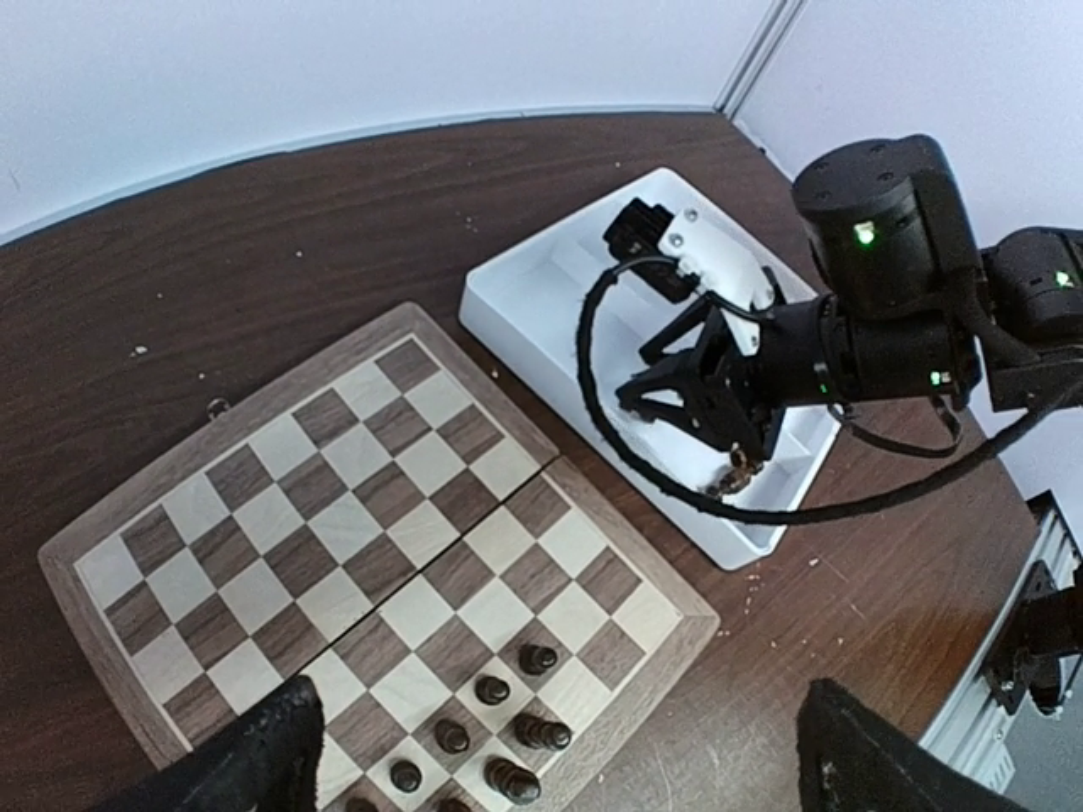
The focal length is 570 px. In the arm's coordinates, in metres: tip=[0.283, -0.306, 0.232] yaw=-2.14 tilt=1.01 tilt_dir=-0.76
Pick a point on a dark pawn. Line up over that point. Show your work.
Dark pawn: pixel (505, 777)
Where the gripper would land: (453, 727)
Error right in the image ≈ 0.021 m
Error up in the image ≈ -0.022 m
Image right, in the arm's axes = (cos(yaw), sin(yaw)) = (cos(-2.14), sin(-2.14)) = (-0.539, -0.842)
Image up, in the arm's axes = (-sin(yaw), cos(yaw)) = (0.842, -0.539)
Move = error right · image right + error up · image up = 0.021 · (-0.539, -0.842) + (-0.022) · (0.842, -0.539) = (-0.030, -0.006) m
New position = tip + move = (0.283, -0.306) + (-0.030, -0.006) = (0.253, -0.312) m
Length of the move = √((-0.030)² + (-0.006)²) = 0.031 m
Lined up before the move (within 0.02 m)? 0.031 ≥ 0.02, so no
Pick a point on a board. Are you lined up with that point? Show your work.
Board: pixel (369, 532)
Where the gripper would land: (453, 727)
Error right in the image ≈ -0.050 m
Error up in the image ≈ 0.099 m
Image right, in the arm's axes = (cos(yaw), sin(yaw)) = (cos(-2.14), sin(-2.14)) = (-0.539, -0.842)
Image up, in the arm's axes = (-sin(yaw), cos(yaw)) = (0.842, -0.539)
Move = error right · image right + error up · image up = -0.050 · (-0.539, -0.842) + 0.099 · (0.842, -0.539) = (0.110, -0.011) m
New position = tip + move = (0.283, -0.306) + (0.110, -0.011) = (0.393, -0.317) m
Length of the move = √(0.110² + (-0.011)²) = 0.111 m
Lined up (within 0.02 m)? 0.111 ≥ 0.02, so no
